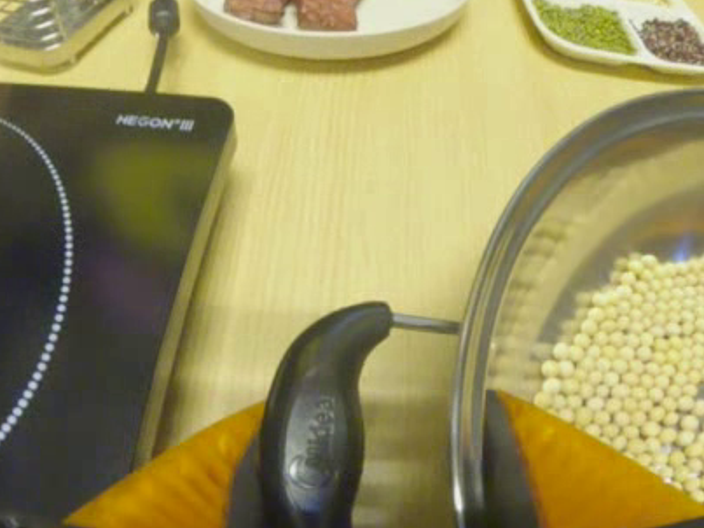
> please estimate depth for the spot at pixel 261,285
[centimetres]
Approximately 24.6 cm.
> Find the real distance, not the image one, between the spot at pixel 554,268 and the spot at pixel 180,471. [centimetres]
Somewhere around 15.0 cm.
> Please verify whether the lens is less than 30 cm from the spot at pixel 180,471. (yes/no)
Yes.
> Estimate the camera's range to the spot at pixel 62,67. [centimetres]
The depth is 32.4 cm.
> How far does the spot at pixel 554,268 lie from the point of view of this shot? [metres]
The spot at pixel 554,268 sits about 0.199 m away.
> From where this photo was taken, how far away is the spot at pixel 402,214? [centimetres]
It's roughly 27.1 cm from the lens.
